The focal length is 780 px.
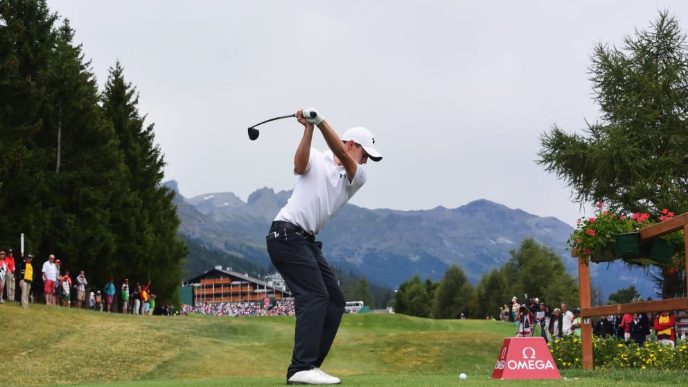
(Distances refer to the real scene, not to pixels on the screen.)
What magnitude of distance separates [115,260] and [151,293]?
11.9 metres

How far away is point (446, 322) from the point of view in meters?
66.1

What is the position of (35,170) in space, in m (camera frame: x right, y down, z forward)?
(-14.94, -1.12, 37.97)

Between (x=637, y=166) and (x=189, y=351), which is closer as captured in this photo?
(x=189, y=351)

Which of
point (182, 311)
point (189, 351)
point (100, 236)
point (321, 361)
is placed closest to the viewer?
point (321, 361)

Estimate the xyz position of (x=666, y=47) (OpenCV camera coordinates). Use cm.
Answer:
(1642, -742, 3984)

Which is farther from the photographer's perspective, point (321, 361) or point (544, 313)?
point (544, 313)

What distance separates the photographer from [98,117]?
44.4 m

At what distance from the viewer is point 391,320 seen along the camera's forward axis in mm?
59188

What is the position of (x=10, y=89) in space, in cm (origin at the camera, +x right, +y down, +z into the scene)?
(-1579, -494, 3712)

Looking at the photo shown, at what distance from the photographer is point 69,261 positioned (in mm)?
42062

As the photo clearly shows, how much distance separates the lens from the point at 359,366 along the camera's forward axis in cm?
2803

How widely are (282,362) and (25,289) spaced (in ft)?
39.1

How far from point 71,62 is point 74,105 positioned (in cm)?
262

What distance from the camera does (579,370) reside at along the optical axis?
1259cm

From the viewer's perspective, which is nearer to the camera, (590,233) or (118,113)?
(590,233)

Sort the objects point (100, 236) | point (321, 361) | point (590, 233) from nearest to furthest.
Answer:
1. point (321, 361)
2. point (590, 233)
3. point (100, 236)

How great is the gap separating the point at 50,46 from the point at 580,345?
3531 centimetres

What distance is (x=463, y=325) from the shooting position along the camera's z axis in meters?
61.7

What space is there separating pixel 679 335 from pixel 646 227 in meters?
19.8

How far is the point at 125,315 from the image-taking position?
38906mm

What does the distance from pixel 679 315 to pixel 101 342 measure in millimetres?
23481

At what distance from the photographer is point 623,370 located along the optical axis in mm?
12180
